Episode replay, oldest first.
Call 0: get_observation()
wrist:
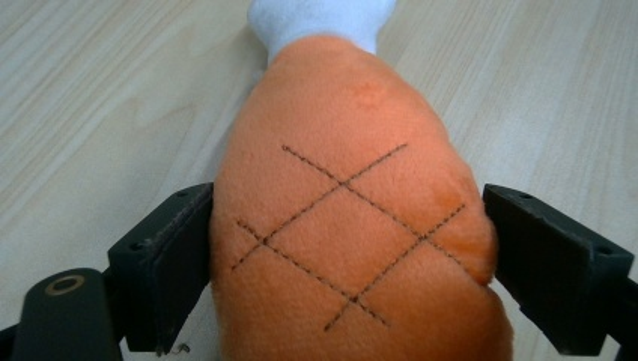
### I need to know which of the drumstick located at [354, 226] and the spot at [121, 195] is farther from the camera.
the spot at [121, 195]

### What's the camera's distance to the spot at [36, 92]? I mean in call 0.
around 5.1 inches

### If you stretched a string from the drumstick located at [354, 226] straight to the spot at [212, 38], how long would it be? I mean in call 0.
around 4.4 inches

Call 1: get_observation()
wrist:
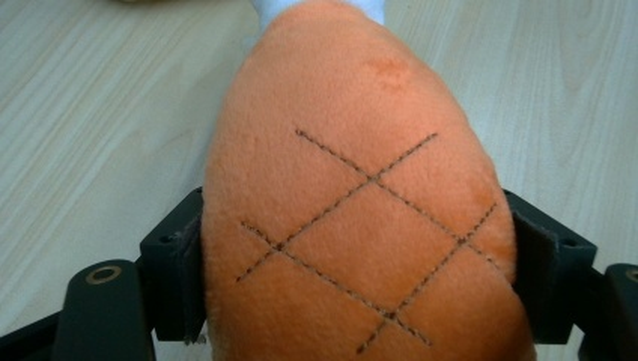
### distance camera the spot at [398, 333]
around 2.3 inches

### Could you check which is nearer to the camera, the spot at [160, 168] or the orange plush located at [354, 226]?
the orange plush located at [354, 226]

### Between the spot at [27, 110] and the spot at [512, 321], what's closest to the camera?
the spot at [512, 321]

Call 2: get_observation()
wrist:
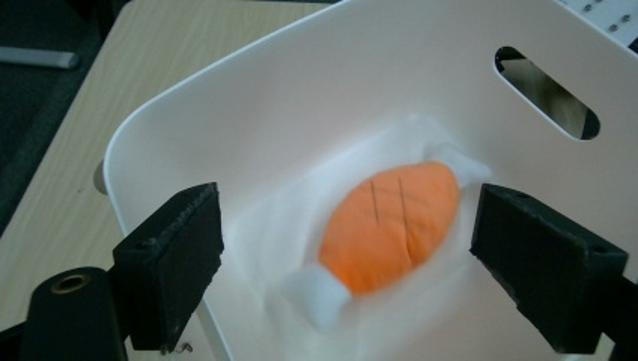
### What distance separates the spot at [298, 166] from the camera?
around 11.3 inches

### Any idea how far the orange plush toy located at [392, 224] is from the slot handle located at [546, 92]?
around 9.1 inches

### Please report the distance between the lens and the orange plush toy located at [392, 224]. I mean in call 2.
around 9.5 inches

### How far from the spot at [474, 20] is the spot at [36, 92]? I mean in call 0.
around 7.3 inches

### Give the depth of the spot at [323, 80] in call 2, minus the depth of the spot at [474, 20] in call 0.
3.2 inches

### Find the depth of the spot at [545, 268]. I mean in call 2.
around 2.8 inches

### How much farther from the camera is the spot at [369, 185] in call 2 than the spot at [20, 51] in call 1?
3.9 inches

